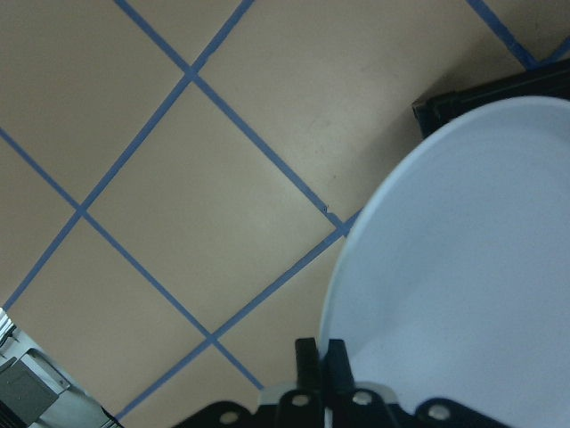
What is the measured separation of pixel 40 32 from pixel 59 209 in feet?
0.661

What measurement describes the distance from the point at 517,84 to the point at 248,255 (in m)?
0.312

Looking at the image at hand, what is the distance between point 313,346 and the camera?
5.87 inches

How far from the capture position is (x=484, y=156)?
177mm

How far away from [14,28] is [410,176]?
48.1 centimetres

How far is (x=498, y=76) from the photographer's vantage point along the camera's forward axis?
0.367m

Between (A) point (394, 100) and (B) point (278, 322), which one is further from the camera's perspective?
(B) point (278, 322)

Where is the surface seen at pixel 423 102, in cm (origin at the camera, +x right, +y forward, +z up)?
(12.0, 38.3, 10.1)

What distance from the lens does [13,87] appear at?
0.471 m

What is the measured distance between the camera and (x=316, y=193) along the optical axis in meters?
0.437

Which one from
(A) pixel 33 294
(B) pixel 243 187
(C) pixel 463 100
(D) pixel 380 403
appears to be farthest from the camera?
(A) pixel 33 294

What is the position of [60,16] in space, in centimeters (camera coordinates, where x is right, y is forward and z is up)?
(-24.1, 43.1, 20.4)

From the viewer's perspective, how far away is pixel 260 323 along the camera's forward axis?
1.646 ft

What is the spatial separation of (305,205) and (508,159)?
10.81 inches

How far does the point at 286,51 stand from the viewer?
0.396 metres

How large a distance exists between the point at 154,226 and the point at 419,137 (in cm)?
31.2

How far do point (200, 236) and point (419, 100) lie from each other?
0.278 metres

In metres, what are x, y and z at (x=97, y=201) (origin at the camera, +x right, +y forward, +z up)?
(-0.233, 0.497, 0.014)

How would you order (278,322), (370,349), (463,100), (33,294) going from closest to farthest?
(370,349), (463,100), (278,322), (33,294)

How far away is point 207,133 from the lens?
1.439 feet

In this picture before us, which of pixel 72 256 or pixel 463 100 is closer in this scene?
pixel 463 100

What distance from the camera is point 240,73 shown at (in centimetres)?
41.2

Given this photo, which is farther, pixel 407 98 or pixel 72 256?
pixel 72 256
